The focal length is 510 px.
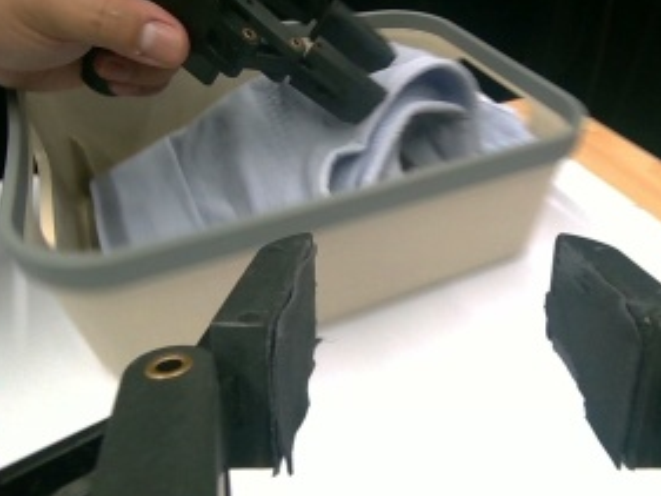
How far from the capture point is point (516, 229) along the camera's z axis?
0.930 feet

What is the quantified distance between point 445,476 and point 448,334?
7.3 centimetres

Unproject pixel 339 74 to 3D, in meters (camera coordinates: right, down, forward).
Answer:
(0.005, -0.078, 0.230)

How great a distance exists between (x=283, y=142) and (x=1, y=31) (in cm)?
12.6

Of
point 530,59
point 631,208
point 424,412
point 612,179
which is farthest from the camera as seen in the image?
point 530,59

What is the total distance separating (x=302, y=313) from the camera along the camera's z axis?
8.3 centimetres

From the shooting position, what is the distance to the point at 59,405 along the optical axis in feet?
0.784

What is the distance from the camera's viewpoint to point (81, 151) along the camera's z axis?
0.332 m

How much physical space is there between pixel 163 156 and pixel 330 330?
142 mm

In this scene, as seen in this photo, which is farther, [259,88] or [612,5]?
[612,5]

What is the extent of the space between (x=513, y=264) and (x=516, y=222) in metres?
0.031

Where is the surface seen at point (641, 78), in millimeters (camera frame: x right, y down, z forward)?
(800, -438, 1224)

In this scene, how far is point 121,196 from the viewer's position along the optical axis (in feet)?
0.993

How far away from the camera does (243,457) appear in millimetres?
73

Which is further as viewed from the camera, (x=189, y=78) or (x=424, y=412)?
(x=189, y=78)

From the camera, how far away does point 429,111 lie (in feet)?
0.885

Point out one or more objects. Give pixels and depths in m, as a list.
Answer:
- beige bin (386, 250): 0.246 m
- light blue knitted cloth (231, 153): 0.290 m

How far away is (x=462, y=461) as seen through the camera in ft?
0.689
